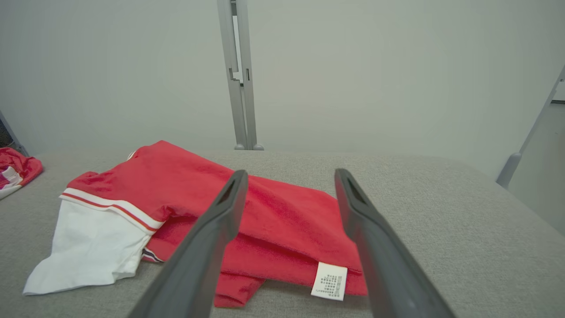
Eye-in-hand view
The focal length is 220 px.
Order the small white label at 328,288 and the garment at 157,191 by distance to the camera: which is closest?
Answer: The small white label.
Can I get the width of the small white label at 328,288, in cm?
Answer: 2.5 cm.
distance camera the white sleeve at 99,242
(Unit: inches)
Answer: 9.5 in.
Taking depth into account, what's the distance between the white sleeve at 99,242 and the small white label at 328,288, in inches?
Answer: 10.1 in.
